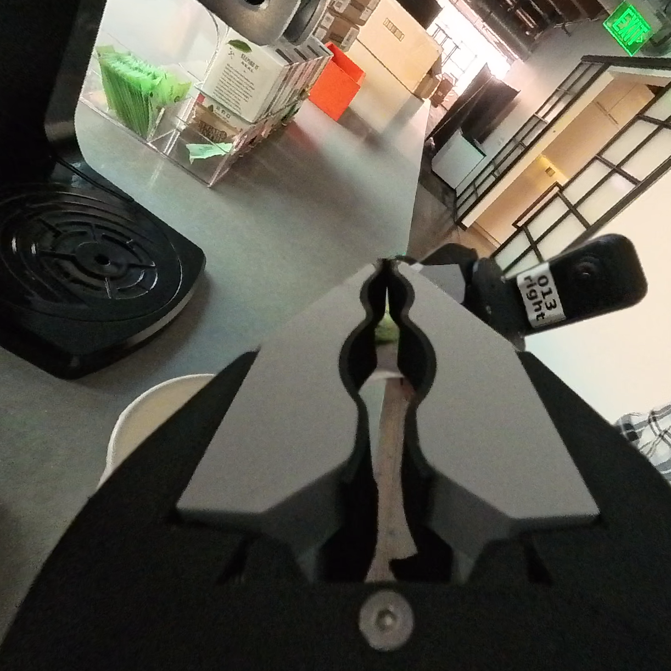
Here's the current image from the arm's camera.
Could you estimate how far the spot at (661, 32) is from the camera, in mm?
The range from the camera to the spot at (661, 32) is 3312 mm.
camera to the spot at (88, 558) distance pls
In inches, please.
The distance between the lens and the spot at (88, 558) is 2.6 in.
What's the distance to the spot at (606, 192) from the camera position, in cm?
The z-distance from the camera to the spot at (606, 192) is 294.1 cm.
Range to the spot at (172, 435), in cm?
Relative to the camera, the spot at (172, 435) sits at a depth of 8.2 cm.
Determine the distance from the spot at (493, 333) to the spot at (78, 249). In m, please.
As the crow flies, the spot at (493, 333) to the spot at (78, 249) is 0.337 m.
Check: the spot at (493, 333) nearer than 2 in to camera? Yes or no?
No
